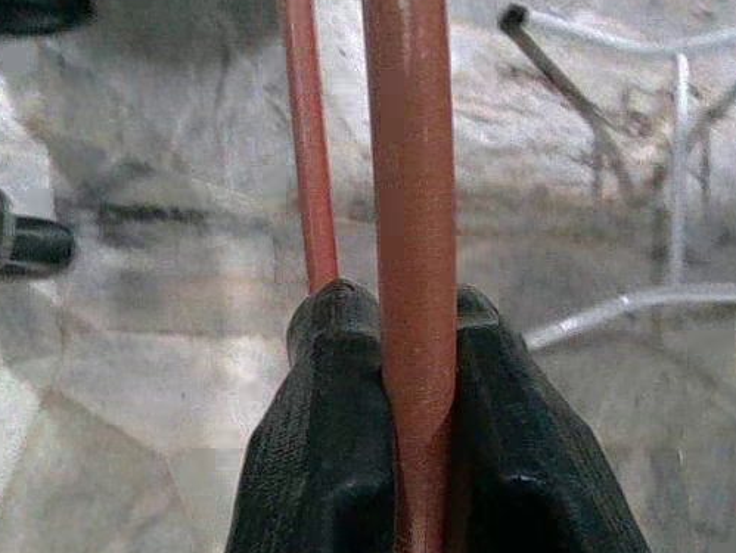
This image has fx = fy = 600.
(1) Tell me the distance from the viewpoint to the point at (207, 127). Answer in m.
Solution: Its depth is about 0.752 m.
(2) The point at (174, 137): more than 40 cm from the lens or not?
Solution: Yes
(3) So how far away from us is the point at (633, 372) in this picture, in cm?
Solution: Approximately 95.9 cm.
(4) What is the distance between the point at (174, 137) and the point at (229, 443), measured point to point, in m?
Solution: Roughly 0.388 m.
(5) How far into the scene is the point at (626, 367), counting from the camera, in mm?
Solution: Approximately 955 mm.
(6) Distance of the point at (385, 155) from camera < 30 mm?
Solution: No
